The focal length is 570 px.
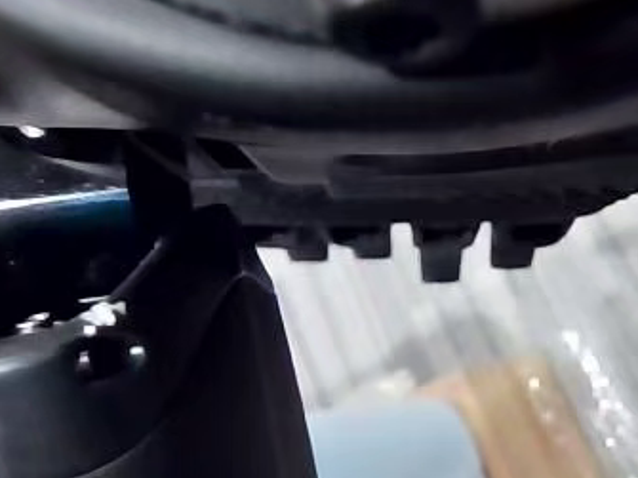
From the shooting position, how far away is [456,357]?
71.3cm

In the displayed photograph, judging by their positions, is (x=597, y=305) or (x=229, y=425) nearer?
(x=229, y=425)

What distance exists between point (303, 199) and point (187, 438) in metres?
0.04

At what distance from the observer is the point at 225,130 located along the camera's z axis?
62mm

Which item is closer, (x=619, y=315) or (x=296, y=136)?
(x=296, y=136)

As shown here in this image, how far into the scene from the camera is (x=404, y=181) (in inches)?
3.00

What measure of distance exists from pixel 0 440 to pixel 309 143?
1.61 inches

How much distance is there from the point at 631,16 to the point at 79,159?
58 millimetres

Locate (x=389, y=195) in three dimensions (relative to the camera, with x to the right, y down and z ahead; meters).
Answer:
(0.010, -0.006, 0.081)

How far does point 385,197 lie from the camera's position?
0.08 meters

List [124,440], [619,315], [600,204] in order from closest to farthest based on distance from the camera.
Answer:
[124,440]
[600,204]
[619,315]

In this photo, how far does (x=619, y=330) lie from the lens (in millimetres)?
642

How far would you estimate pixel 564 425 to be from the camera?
0.63m

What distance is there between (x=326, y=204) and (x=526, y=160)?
29mm

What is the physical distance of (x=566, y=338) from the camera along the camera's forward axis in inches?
26.56

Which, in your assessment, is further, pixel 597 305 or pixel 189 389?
pixel 597 305

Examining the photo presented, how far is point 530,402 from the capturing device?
62.5cm

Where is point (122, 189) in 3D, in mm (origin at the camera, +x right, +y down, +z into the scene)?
(-21, -5, 65)

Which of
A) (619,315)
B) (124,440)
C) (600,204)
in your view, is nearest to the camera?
(124,440)

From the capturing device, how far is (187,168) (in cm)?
7.3

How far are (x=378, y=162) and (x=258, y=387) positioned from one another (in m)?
0.03

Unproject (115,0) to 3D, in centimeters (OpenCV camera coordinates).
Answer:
(-1.8, -2.1, 5.4)
